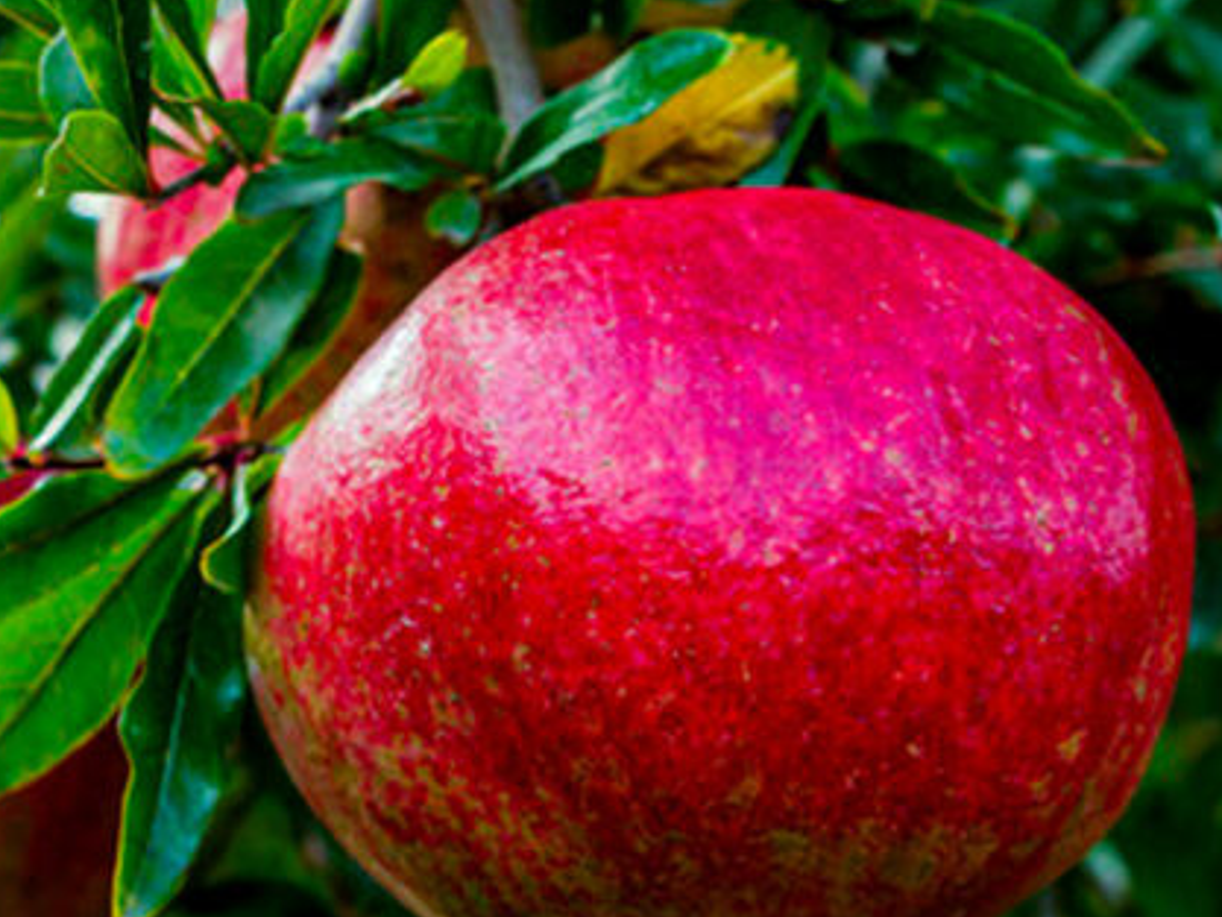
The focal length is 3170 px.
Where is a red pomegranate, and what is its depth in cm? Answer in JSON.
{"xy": [728, 604], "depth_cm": 30.0}
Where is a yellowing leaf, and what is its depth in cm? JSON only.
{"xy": [704, 127], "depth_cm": 35.6}
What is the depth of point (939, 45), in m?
0.366
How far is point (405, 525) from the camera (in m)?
0.313
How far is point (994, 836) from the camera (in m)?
0.311
